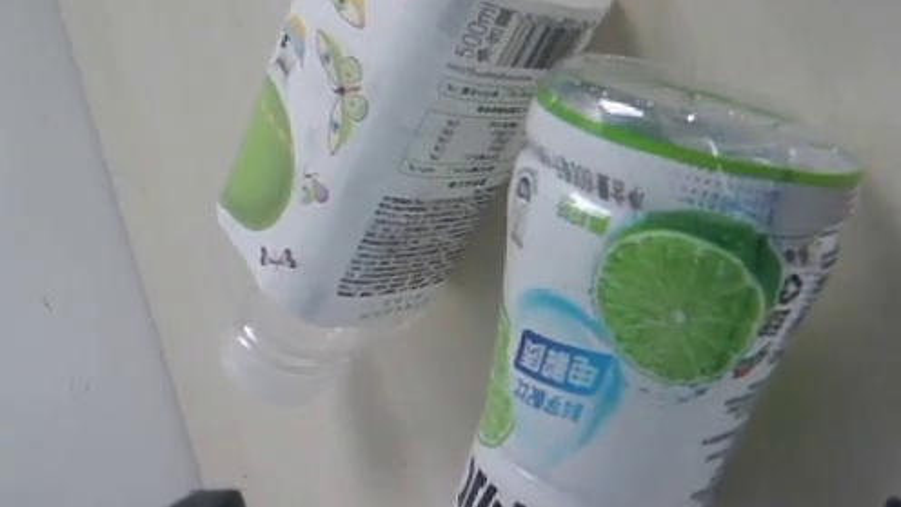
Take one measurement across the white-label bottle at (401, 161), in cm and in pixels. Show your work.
Actual span ≈ 6.8 cm
Opposite edges: (264, 80), (485, 211)
Span in pixels = sqrt((485 - 264)^2 + (211 - 80)^2) = 257 px
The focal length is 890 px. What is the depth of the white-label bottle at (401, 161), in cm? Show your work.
Depth = focal length * actual span / span in pixels = 890 * 6.8 / 257 = 23.5 cm
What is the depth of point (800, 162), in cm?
16.4
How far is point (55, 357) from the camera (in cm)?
40.5
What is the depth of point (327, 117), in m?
0.221
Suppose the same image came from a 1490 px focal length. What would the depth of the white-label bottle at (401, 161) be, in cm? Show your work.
Depth = focal length * actual span / span in pixels = 1490 * 6.8 / 257 = 39.4 cm
